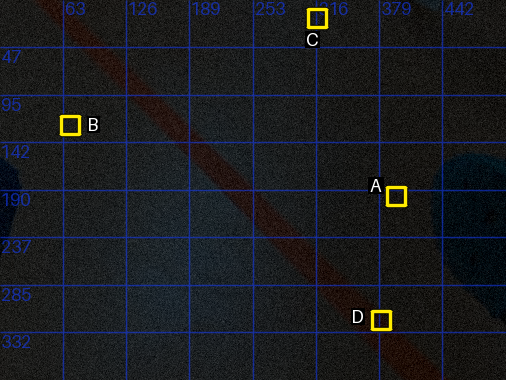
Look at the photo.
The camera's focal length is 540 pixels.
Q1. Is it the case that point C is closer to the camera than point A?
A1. nope

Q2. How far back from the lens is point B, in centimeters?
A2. 39.7 centimetres

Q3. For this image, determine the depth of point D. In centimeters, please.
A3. 33.9 centimetres

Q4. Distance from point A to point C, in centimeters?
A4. 19.8 centimetres

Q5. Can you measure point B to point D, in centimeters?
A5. 25.6 centimetres

